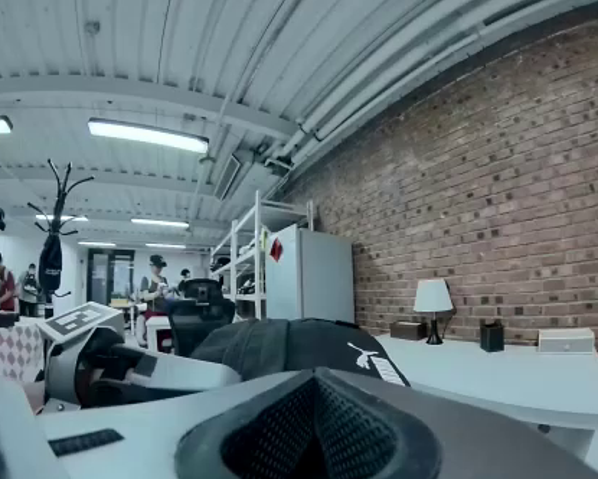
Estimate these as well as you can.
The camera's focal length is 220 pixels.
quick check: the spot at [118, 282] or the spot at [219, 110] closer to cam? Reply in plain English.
In this photo, of the spot at [118, 282] and the spot at [219, 110], the one closer to the camera is the spot at [219, 110].

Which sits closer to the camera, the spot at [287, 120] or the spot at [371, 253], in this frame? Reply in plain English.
Between the spot at [287, 120] and the spot at [371, 253], the one that comes first in depth is the spot at [371, 253].

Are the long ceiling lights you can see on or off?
The long ceiling lights are on.

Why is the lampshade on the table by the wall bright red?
The lampshade on that table isn't red; it's white.

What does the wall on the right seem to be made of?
The wall on the right seems to be made of bricks.

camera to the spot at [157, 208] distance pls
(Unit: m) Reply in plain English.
Relative to the camera, the spot at [157, 208] sits at a depth of 4.49 m.

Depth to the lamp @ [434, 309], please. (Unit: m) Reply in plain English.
The z-distance from the camera to the lamp @ [434, 309] is 0.96 m.

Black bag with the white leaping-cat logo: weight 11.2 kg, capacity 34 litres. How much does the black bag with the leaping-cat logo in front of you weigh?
The black bag weighs 11.2 kg.

